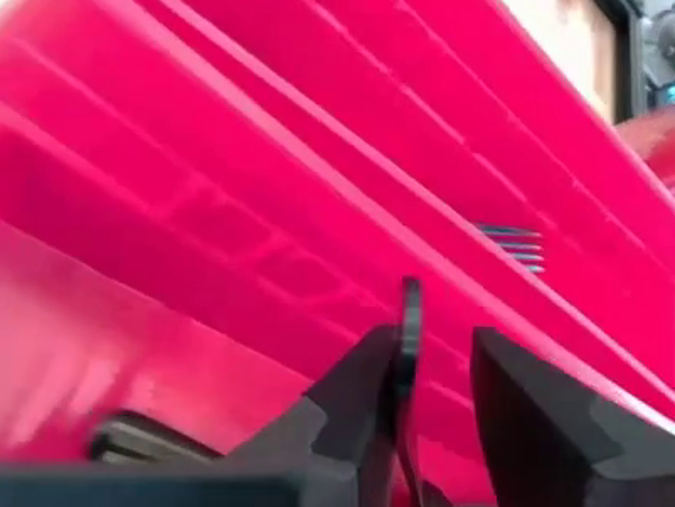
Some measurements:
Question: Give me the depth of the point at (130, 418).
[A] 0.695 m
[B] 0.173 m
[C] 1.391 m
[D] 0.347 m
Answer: [B] 0.173 m

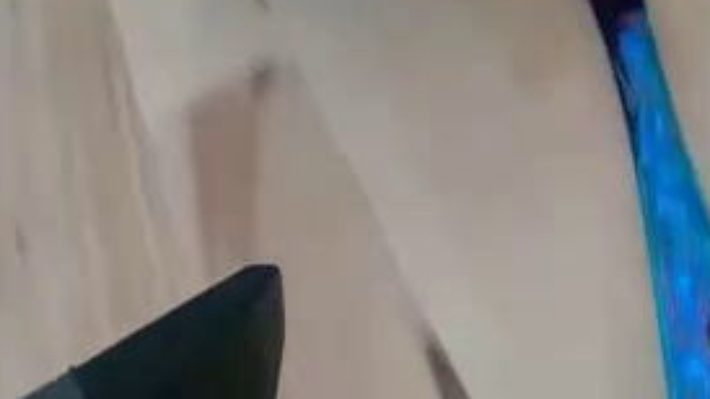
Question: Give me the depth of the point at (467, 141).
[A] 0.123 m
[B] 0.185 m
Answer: [B] 0.185 m

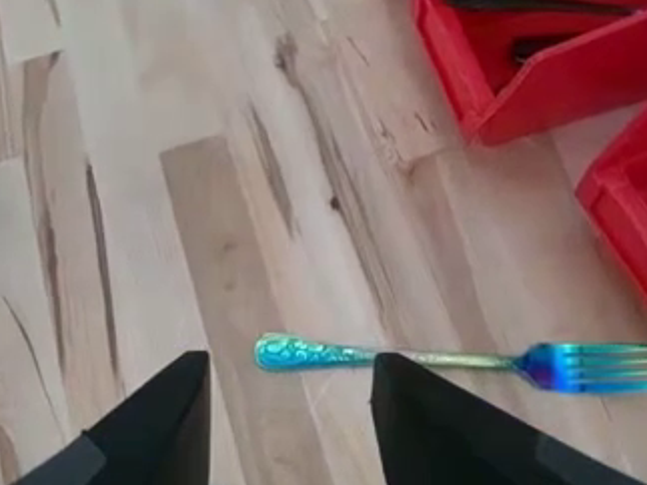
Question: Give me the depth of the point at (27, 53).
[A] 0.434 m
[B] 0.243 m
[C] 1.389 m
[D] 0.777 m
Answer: [A] 0.434 m

